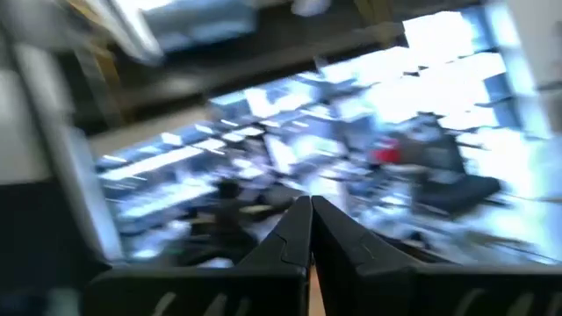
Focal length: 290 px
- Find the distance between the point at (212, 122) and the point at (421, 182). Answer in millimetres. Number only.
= 2339
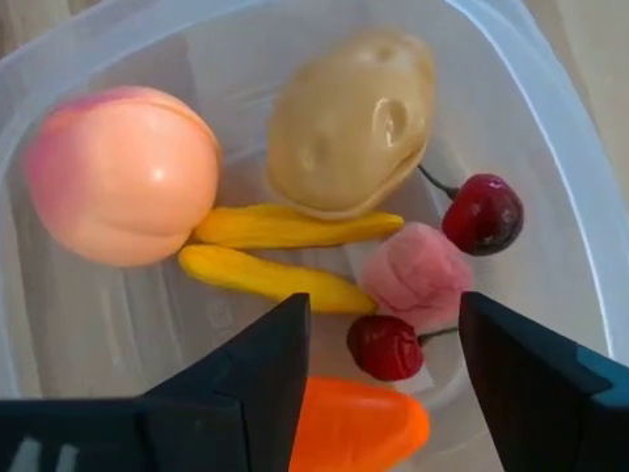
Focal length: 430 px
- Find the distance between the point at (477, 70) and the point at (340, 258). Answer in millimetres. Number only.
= 74
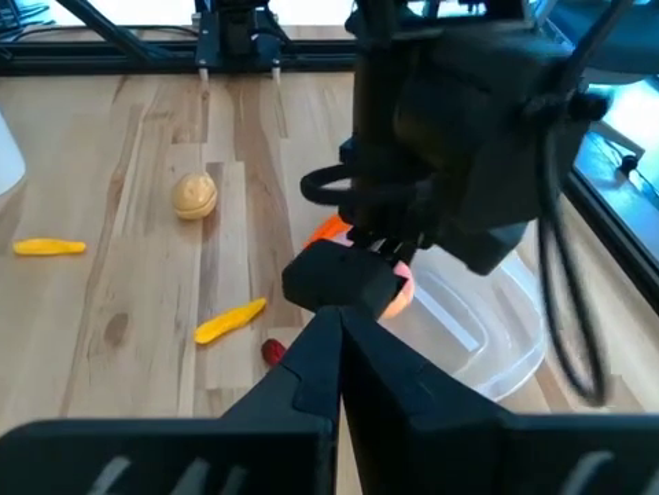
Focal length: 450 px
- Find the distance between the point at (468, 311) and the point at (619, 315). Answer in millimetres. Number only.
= 135
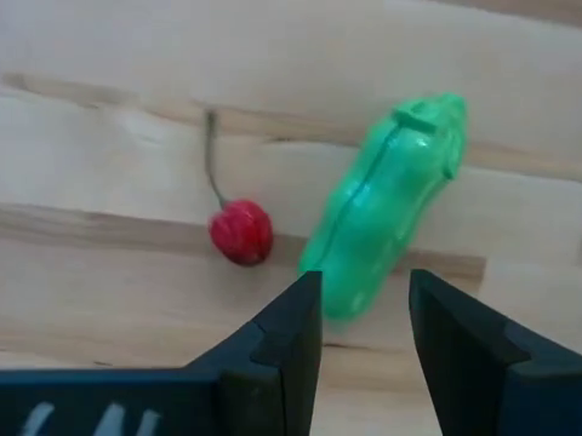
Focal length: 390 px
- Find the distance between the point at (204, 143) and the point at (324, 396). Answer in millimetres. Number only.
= 121
